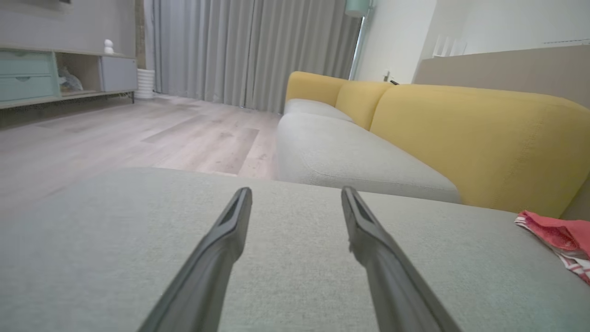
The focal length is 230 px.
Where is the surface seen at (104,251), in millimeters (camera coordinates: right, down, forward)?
(-193, 77, 221)

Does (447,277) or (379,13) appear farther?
(379,13)

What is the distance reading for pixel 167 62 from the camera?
330.0cm

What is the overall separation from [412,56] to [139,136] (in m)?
2.178

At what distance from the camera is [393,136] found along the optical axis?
1.317 meters

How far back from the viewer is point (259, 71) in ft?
11.214

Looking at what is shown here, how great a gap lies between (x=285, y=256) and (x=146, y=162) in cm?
128.2

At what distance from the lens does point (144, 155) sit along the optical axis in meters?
1.309

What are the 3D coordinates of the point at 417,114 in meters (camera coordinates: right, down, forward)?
(0.615, -0.308, 1.119)

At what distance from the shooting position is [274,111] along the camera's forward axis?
11.993 feet

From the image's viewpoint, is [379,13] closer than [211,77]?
Yes

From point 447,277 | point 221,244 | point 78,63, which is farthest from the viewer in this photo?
point 78,63

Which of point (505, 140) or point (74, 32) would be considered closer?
point (505, 140)

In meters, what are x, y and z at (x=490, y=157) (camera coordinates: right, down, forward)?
(0.621, -0.060, 0.695)

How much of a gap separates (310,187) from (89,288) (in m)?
0.344

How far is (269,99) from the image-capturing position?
3.582 m

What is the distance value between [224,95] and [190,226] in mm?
3639

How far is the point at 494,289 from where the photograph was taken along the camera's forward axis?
0.252 meters

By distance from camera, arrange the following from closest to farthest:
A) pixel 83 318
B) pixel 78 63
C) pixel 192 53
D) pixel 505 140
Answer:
pixel 83 318, pixel 505 140, pixel 78 63, pixel 192 53

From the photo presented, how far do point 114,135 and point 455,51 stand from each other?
2477mm

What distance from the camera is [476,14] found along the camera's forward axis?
1.414 m

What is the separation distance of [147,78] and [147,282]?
10.747ft

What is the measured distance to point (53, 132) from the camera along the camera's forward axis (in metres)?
1.376
